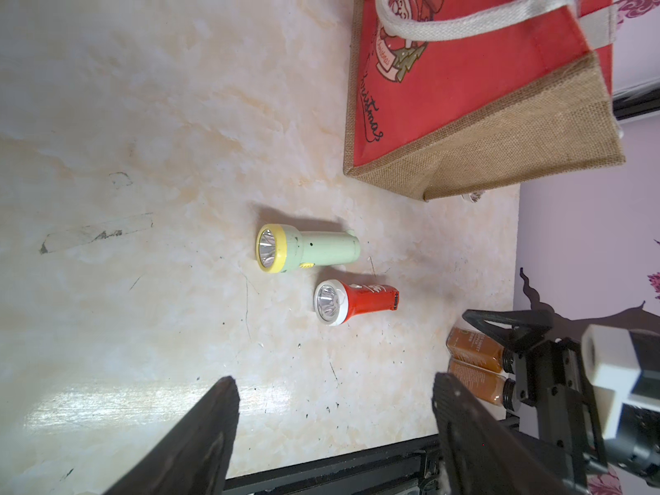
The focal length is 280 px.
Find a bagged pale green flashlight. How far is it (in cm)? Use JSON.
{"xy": [287, 248], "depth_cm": 25.8}
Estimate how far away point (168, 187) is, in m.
0.24
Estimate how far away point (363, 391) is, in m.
0.37
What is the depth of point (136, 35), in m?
0.23
